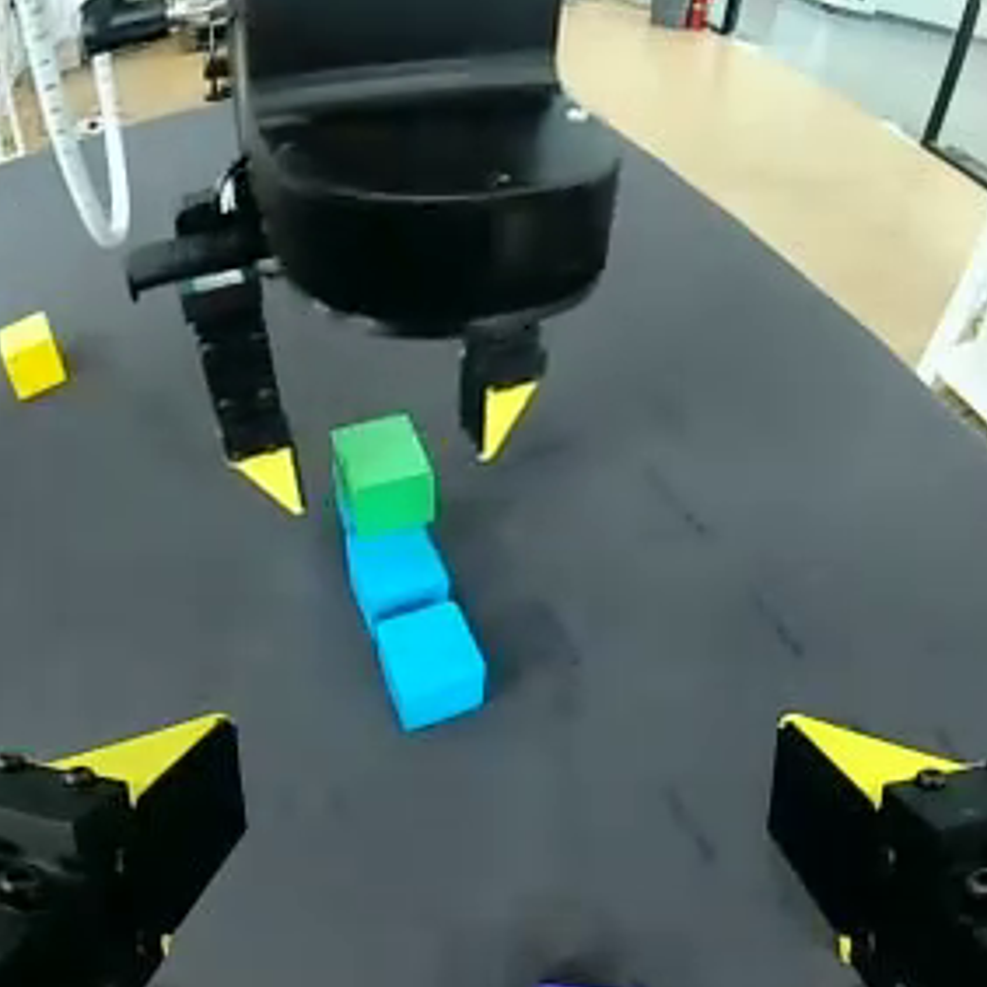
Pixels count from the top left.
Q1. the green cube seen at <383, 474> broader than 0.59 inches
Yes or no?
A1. yes

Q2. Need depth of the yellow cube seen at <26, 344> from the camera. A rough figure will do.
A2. That's 13 inches.

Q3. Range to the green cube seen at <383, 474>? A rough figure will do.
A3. 10 inches from the camera.

